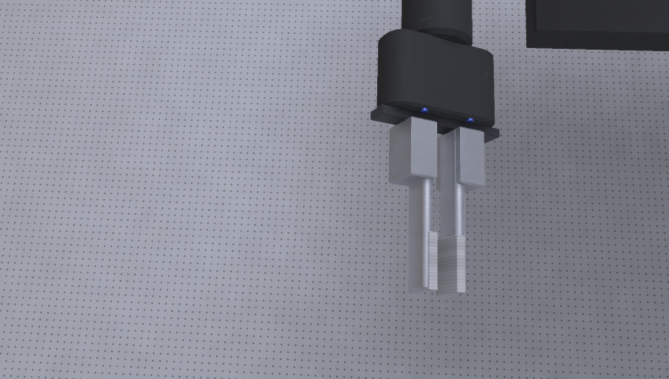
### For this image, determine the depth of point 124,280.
115.2 cm

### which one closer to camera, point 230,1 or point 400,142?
point 400,142

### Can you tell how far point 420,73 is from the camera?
44.3 cm

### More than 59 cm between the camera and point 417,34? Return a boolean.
false

